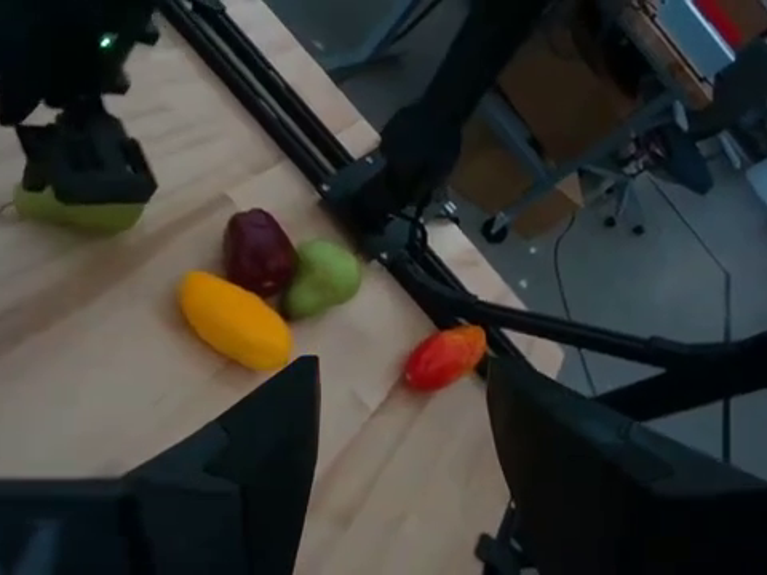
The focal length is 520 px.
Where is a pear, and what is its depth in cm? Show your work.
Pixel: (328, 278)
Edge pixels: (315, 315), (335, 242)
Size in pixels = sqrt((335 - 315)^2 + (315 - 242)^2) = 76 px
Real size: about 7.6 cm
Depth = focal length * real size / size in pixels = 520 * 7.6 / 76 = 52.0 cm
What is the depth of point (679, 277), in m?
3.547
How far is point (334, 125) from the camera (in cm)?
72.4
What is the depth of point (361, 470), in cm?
50.4
